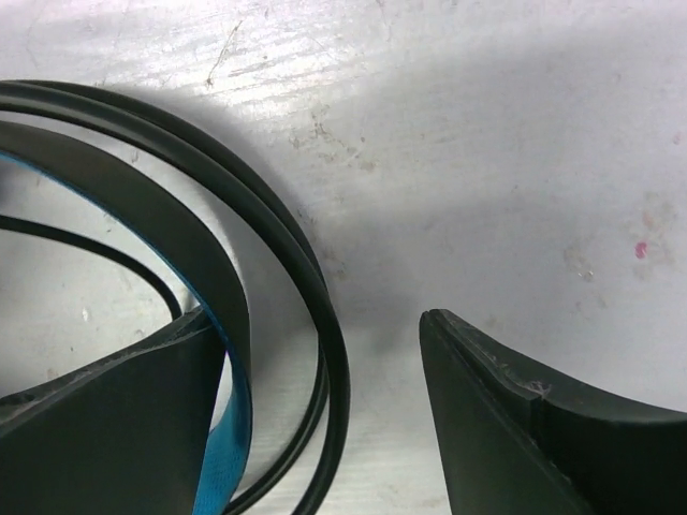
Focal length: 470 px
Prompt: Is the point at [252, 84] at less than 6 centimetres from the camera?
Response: No

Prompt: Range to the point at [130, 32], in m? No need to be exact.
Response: 0.14 metres

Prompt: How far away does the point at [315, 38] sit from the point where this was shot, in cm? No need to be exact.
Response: 14 centimetres

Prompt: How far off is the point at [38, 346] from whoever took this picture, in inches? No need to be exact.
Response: 7 inches

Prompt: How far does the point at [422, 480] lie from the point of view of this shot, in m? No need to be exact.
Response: 0.19 metres

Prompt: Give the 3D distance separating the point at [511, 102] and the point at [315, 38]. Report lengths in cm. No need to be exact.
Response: 6 centimetres

